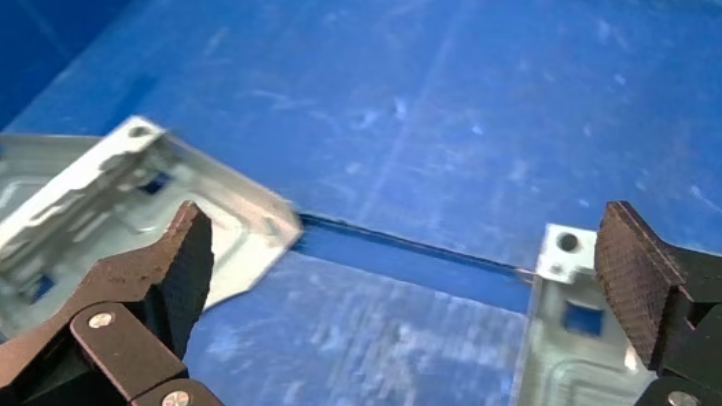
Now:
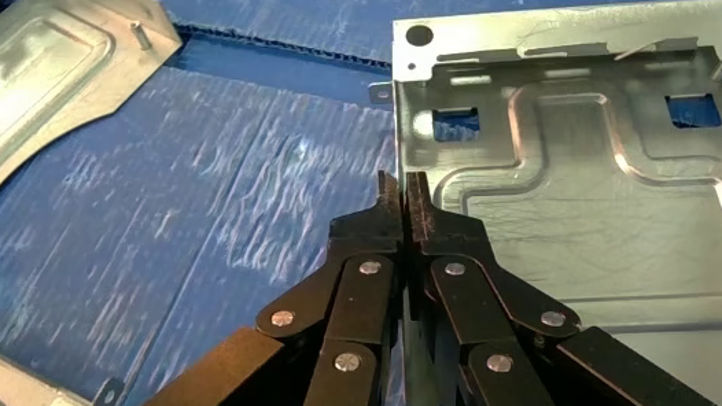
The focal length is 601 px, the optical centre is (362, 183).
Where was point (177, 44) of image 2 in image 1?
[298, 231]
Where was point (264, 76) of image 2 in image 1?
[369, 262]
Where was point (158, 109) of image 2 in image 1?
[283, 289]
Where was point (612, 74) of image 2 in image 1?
hidden
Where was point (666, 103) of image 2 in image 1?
hidden
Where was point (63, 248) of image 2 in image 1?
out of view
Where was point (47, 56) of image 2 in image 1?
hidden
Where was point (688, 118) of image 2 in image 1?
out of view
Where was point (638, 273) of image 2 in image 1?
out of view
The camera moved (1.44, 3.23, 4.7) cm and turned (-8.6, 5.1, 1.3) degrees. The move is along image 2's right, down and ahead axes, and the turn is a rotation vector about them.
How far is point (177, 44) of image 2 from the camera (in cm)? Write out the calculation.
Same point in image 1: (298, 231)
Lens distortion: small
Corrected for the turn = (298, 231) rotated by (8.6, -5.1, -1.3) degrees = (243, 143)
Shift in y = 143 - 44 = 99 px
Pixels from centre = 143 - 183 = -40 px
Depth = (focal length · move down - pixels from centre · move ahead) / shift = (601 · 3.23 - (-40) · 4.7) / 99 = (1941.23 - (-188)) / 99 = 2129.23 / 99 = 21.5 cm
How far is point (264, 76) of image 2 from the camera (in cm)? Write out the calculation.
Same point in image 1: (369, 262)
Lens distortion: small
Corrected for the turn = (369, 262) rotated by (8.6, -5.1, -1.3) degrees = (316, 172)
Shift in y = 172 - 76 = 96 px
Pixels from centre = 172 - 183 = -11 px
Depth = (focal length · move down - pixels from centre · move ahead) / shift = (601 · 3.23 - (-11) · 4.7) / 96 = (1941.23 - (-51.7)) / 96 = 1992.93 / 96 = 20.8 cm
